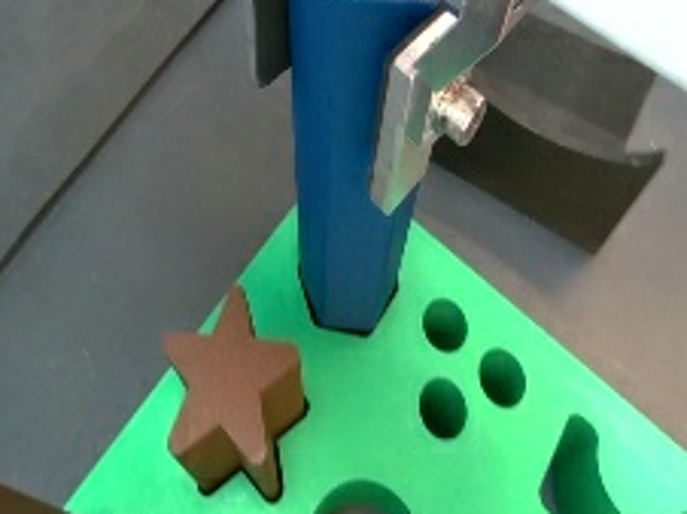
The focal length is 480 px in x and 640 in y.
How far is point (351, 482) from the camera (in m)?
0.209
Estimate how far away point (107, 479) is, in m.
0.212
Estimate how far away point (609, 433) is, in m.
0.212
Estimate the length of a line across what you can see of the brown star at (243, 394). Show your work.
Actual span ≈ 4.7 cm
Opposite edges: (186, 397), (302, 391)
Apparent span = √((302 - 186)² + (397 - 391)²) = 116 px
